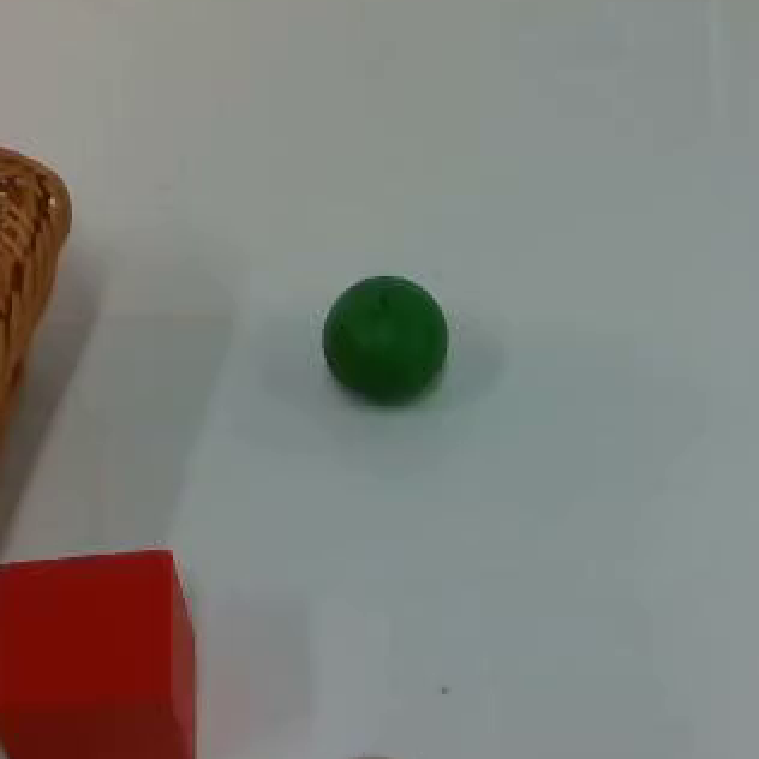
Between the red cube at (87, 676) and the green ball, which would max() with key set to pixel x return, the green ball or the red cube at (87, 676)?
the green ball
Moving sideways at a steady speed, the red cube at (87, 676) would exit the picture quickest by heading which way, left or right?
left
